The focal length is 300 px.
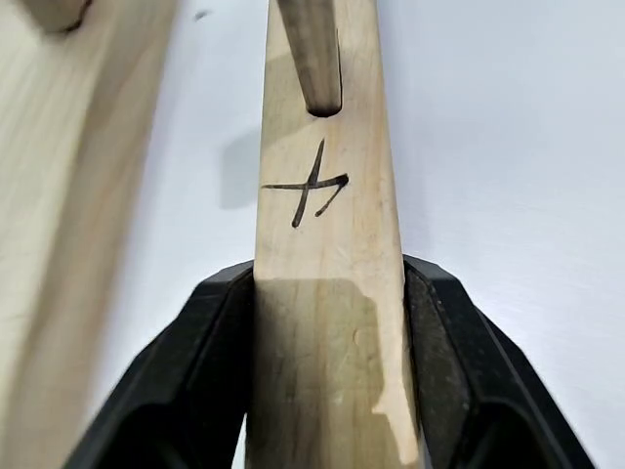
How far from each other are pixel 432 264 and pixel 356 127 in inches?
1.93

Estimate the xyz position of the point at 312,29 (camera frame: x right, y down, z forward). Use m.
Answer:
(-0.003, -0.053, 0.071)

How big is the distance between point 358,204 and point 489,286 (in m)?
0.050

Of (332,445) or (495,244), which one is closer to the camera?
(332,445)

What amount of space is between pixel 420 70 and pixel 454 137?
3.4cm

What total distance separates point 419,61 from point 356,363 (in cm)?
12.2

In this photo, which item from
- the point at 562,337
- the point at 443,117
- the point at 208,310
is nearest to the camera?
the point at 208,310

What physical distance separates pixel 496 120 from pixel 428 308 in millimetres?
86

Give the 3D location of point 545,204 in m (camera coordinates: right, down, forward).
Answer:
(0.076, -0.015, 0.101)

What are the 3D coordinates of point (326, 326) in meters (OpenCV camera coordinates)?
(0.001, 0.021, 0.079)

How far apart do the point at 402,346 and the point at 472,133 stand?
0.085 m

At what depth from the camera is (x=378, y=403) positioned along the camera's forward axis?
72 millimetres

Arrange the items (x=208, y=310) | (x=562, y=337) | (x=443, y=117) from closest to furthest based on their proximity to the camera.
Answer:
1. (x=208, y=310)
2. (x=562, y=337)
3. (x=443, y=117)

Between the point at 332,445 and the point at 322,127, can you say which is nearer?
the point at 332,445

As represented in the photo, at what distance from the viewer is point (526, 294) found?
9.4 cm

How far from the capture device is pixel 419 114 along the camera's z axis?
117 millimetres

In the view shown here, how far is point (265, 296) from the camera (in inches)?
3.31

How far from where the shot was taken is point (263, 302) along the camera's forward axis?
84 millimetres

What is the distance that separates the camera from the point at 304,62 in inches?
3.22

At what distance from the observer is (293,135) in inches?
3.85

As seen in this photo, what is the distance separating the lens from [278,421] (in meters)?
0.074

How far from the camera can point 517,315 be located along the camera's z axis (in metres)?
0.092

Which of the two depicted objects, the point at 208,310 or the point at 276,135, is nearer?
the point at 208,310
